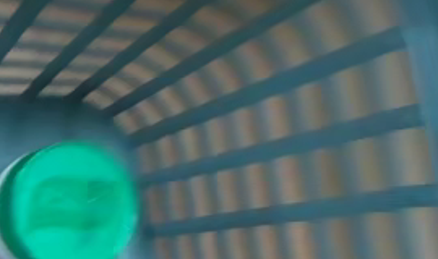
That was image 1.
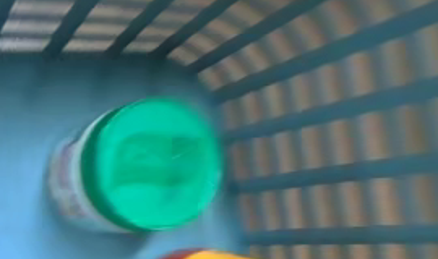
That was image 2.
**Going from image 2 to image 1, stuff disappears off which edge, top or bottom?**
bottom

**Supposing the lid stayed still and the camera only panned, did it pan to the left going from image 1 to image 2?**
yes

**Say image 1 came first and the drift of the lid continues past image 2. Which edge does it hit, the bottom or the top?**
the top

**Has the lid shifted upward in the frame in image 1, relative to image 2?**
no

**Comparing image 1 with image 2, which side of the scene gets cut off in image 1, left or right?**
left

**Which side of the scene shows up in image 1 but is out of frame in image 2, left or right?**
right

